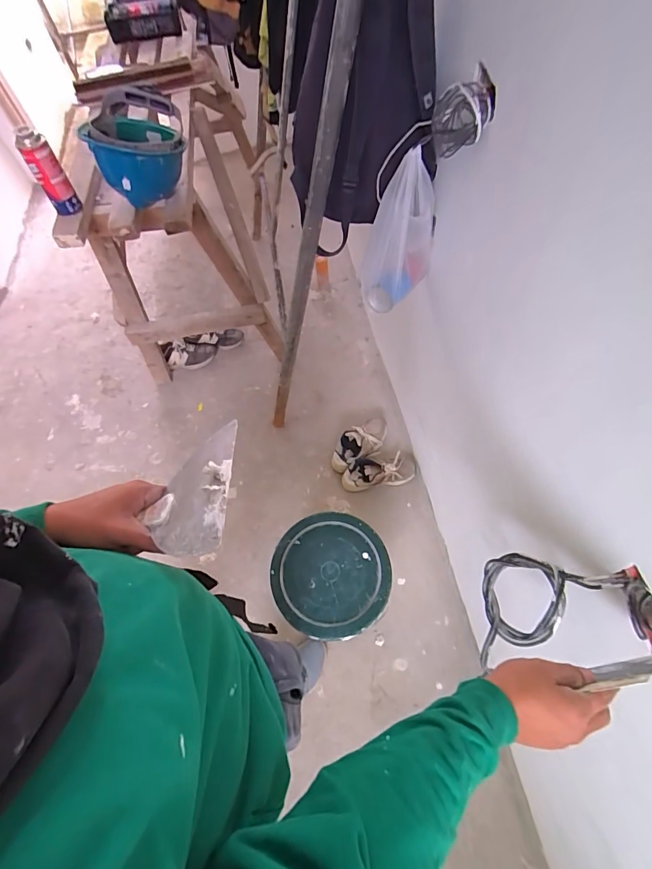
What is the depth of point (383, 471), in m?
1.40
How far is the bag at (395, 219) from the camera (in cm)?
84.8
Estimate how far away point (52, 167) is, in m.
0.90
